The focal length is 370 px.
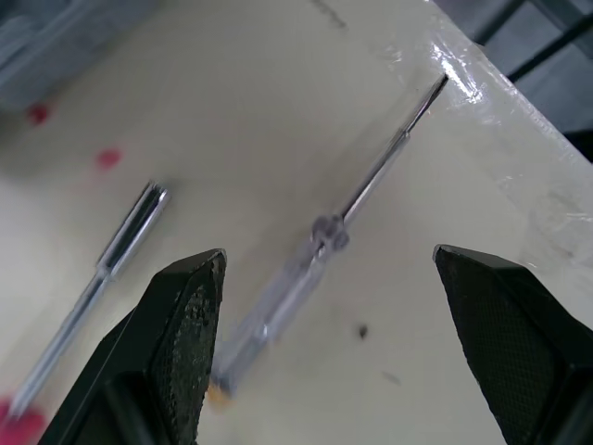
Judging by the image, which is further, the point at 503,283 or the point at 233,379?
the point at 233,379

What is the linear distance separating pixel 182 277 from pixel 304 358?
5.6cm

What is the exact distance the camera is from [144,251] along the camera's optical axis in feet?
0.377

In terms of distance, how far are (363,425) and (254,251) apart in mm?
64

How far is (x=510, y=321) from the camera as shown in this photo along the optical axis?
0.069 meters

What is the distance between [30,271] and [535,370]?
13.7 cm

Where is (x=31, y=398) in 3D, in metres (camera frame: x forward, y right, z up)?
(0.112, -0.083, -0.054)

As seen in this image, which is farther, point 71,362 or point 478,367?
point 71,362

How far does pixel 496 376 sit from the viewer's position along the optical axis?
2.90 inches

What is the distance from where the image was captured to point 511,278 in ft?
0.239

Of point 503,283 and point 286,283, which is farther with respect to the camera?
point 286,283

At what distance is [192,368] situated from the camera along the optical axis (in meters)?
0.072

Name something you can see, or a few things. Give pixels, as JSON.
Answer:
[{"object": "clear screwdriver", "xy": [306, 269]}]

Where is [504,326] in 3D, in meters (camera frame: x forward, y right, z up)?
(0.070, 0.040, -0.020)

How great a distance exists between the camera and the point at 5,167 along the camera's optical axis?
0.113 meters

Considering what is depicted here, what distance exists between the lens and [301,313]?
0.375 ft

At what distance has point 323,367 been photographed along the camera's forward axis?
11.4 centimetres

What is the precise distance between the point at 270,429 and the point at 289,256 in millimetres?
53
